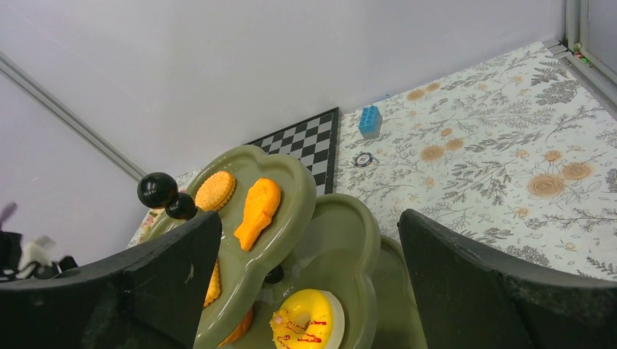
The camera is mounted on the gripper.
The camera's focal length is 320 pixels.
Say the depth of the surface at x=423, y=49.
67.8 centimeters
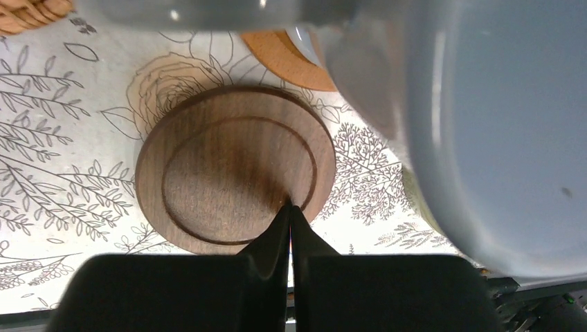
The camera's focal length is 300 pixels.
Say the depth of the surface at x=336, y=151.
14.9 centimeters
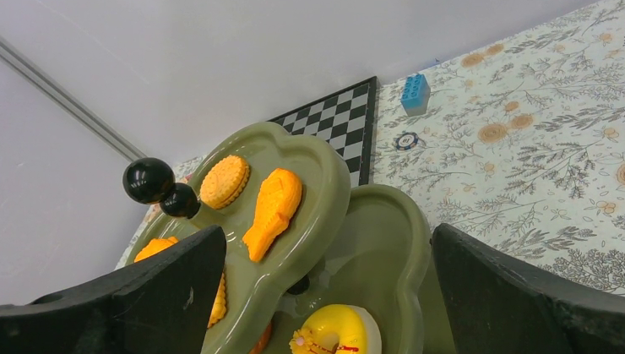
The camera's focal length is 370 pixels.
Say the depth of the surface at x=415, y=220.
28.9 centimeters
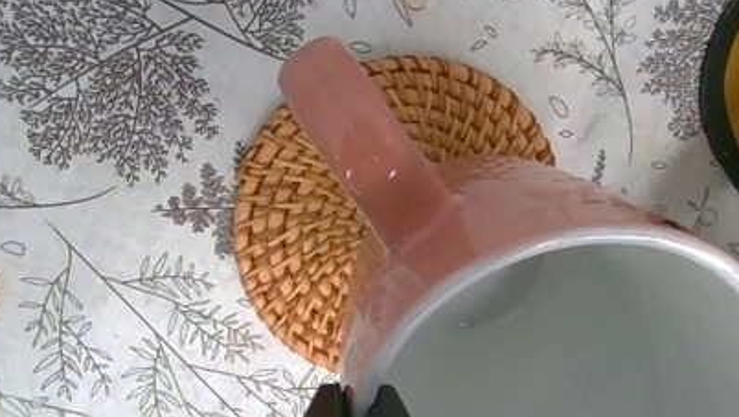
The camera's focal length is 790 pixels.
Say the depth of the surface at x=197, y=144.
23.9 centimeters
